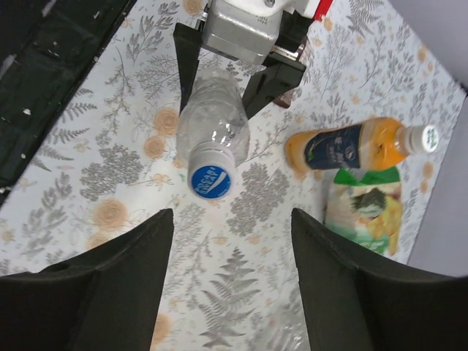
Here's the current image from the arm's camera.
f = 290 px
Question: Suppose a fan blew on the juice bottle near (376, 144) from the side that faces away from the centre of the picture. Which way would it get pushed, left or right?
Answer: left

Question: Would the right arm have the shorter reach to the crisp bag near (364, 208), if arms stood at the photo's left and right edges?
Answer: yes

